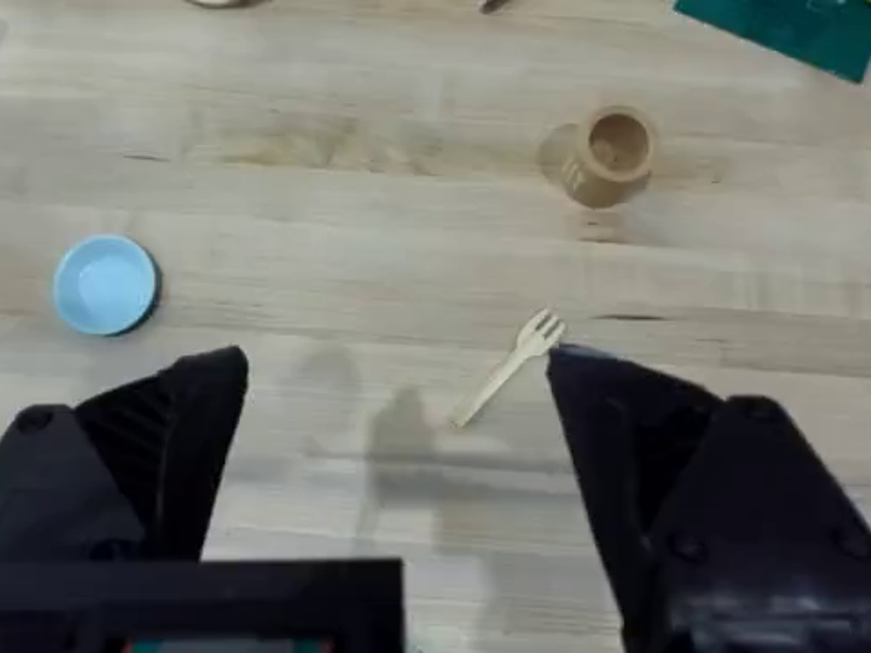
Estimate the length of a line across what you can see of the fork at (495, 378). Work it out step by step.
Real span ≈ 11.4 cm
Edge pixels: (453, 421), (558, 316)
Span in pixels = sqrt((558 - 453)^2 + (421 - 316)^2) = 148 px
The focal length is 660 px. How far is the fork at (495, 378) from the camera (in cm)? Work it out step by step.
Distance from the camera = focal length * real span / span in pixels = 660 * 11.4 / 148 = 50.8 cm
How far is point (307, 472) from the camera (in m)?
0.496
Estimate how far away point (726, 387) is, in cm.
50.1
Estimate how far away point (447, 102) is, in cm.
54.1
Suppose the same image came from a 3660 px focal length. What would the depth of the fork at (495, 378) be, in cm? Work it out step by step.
Distance from the camera = focal length * real span / span in pixels = 3660 * 11.4 / 148 = 281.9 cm
